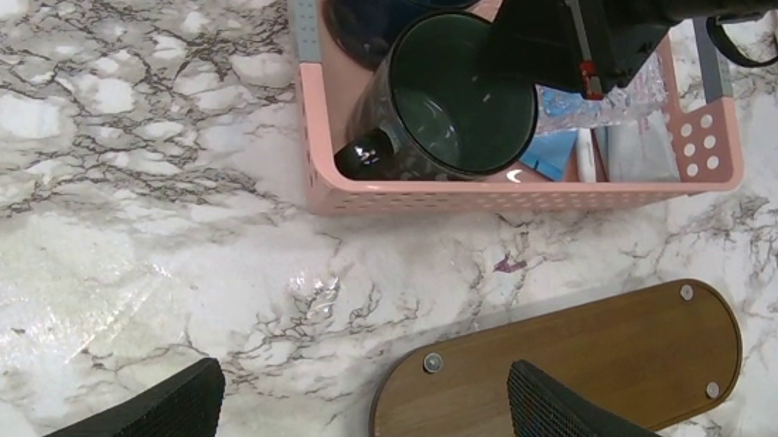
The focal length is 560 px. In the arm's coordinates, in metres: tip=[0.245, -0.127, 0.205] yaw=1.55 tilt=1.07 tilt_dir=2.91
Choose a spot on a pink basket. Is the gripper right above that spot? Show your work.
Pink basket: pixel (703, 133)
Spot straight below the gripper: (264, 383)
Offset right in the picture ≈ 0.294 m
Offset up in the picture ≈ 0.175 m
Picture right, in the arm's axes = (cos(yaw), sin(yaw)) = (cos(1.55), sin(1.55)) = (0.021, 1.000)
Picture up, in the arm's axes = (-sin(yaw), cos(yaw)) = (-1.000, 0.021)
Move = offset right · picture right + offset up · picture up = 0.294 · (0.021, 1.000) + 0.175 · (-1.000, 0.021) = (-0.169, 0.298) m
Goal = tip + move = (0.245, -0.127) + (-0.169, 0.298) = (0.076, 0.171) m
Length of the move = √((-0.169)² + 0.298²) = 0.343 m
Lined up (within 0.02 m)? 0.343 ≥ 0.02, so no
